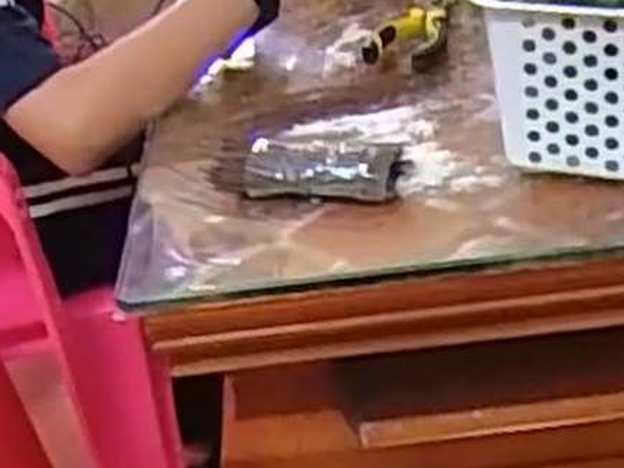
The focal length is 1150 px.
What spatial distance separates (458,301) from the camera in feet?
2.136

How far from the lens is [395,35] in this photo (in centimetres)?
91.5

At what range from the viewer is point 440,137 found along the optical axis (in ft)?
2.529

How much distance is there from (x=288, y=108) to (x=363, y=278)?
0.774 feet

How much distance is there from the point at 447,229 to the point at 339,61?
26.9 cm

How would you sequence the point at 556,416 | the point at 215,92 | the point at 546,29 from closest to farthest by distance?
the point at 546,29 < the point at 556,416 < the point at 215,92

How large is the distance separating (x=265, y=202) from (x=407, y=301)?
0.412ft

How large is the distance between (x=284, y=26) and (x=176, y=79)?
5.52 inches

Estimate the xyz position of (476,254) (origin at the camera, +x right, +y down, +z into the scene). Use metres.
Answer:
(0.092, 0.011, 0.648)

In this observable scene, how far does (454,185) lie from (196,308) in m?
0.183

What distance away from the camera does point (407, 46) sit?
3.007 feet

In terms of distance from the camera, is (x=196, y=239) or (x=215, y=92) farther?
(x=215, y=92)

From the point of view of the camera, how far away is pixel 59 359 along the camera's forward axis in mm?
1046

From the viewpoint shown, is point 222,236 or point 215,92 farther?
point 215,92

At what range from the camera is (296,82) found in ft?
2.944

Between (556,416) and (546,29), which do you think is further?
(556,416)

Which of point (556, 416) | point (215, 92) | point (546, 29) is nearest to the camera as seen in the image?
point (546, 29)

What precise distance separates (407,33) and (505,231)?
0.310m

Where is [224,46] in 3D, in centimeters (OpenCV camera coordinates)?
(-7.1, -15.0, 91.9)

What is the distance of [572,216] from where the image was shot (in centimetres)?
69.2

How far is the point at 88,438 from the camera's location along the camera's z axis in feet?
3.668

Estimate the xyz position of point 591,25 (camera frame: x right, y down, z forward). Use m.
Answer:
(0.154, -0.115, 0.627)

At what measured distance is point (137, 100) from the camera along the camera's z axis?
892mm
